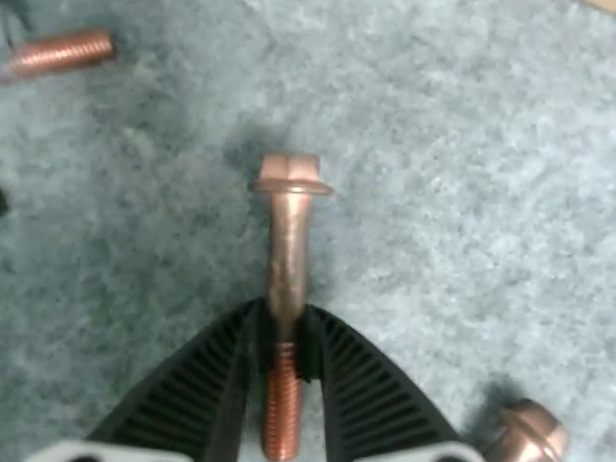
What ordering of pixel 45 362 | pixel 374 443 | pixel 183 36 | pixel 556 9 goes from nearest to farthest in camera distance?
1. pixel 374 443
2. pixel 45 362
3. pixel 183 36
4. pixel 556 9

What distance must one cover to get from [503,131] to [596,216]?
1.61 inches

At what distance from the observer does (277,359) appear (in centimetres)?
11.5

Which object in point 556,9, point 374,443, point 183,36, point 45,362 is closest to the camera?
point 374,443

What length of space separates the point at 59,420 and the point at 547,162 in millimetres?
160

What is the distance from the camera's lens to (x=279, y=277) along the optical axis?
0.113 meters

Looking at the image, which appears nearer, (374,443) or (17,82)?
(374,443)

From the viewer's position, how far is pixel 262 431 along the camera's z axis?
0.120 meters

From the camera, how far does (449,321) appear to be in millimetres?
137

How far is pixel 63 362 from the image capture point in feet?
0.395

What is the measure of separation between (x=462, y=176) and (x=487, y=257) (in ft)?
0.086

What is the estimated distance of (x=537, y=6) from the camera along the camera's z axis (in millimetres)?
163

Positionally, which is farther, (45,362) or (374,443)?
(45,362)

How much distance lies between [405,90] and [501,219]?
0.051m

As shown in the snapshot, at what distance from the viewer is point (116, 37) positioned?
139 mm

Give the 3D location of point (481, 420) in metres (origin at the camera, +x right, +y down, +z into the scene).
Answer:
(0.050, 0.055, 0.134)

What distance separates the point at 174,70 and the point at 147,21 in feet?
0.059

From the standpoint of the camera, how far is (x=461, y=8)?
158 mm

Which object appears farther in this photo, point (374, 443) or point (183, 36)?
point (183, 36)

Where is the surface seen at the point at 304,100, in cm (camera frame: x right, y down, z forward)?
(-0.1, -4.0, 14.2)

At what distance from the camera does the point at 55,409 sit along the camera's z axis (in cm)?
11.8

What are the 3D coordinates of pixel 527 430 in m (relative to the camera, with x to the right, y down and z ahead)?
(0.059, 0.054, 0.124)

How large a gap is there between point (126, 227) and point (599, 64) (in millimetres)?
165
